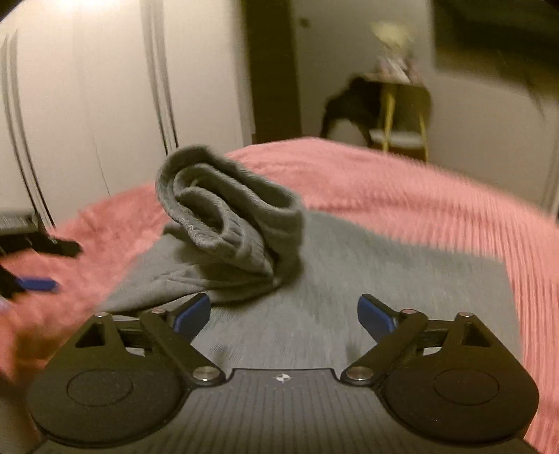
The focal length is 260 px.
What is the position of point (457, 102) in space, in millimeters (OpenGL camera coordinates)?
(1160, 901, -1273)

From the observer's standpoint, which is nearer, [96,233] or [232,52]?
[96,233]

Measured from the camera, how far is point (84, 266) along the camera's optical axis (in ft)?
1.002

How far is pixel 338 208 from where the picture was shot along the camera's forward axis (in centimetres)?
35.8

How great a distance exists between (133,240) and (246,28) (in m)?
3.264

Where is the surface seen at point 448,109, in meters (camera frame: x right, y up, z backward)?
(1.122, 0.872, -1.351)

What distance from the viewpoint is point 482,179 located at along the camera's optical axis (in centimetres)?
135.0

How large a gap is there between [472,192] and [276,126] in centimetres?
265.7

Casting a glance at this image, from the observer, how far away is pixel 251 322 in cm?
18.2

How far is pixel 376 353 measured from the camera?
0.216ft

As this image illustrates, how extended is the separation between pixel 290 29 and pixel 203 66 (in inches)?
59.27

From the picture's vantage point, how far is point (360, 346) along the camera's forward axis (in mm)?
164

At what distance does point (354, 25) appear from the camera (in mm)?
1517

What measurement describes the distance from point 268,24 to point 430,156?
2.187 meters

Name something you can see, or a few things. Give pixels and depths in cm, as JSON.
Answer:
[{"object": "grey pants", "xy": [332, 279], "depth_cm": 22.2}, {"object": "small yellow-legged side table", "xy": [398, 122], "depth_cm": 163.8}, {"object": "pink ribbed bedspread", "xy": [401, 189], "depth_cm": 39.8}]

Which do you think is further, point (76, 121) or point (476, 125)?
point (476, 125)

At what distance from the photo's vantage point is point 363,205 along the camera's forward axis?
360mm

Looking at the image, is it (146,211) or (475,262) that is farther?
(146,211)
